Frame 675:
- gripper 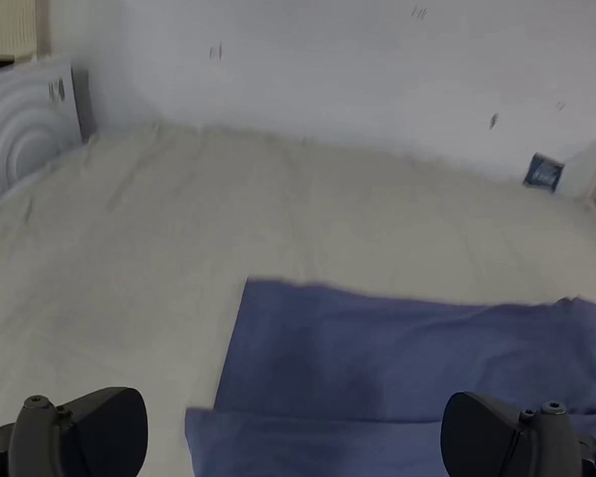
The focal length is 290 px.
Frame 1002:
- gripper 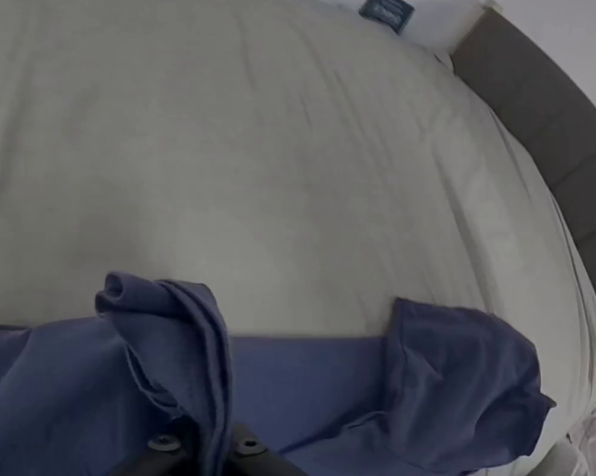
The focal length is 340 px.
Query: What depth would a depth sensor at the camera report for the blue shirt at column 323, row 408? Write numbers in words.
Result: one hundred ninety-seven millimetres
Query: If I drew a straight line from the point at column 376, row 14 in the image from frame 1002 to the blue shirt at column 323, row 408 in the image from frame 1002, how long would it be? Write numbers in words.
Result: one thousand two hundred twenty-four millimetres
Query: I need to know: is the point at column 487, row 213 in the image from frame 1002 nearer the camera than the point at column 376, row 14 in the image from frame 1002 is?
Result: yes
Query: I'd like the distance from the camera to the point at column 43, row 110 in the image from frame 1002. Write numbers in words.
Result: two hundred millimetres
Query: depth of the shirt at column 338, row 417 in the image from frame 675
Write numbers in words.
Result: two hundred twenty-seven millimetres
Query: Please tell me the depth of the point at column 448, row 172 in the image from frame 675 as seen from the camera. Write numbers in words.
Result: eight hundred millimetres
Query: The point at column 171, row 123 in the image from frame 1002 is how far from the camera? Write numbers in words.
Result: two hundred fifty-nine millimetres
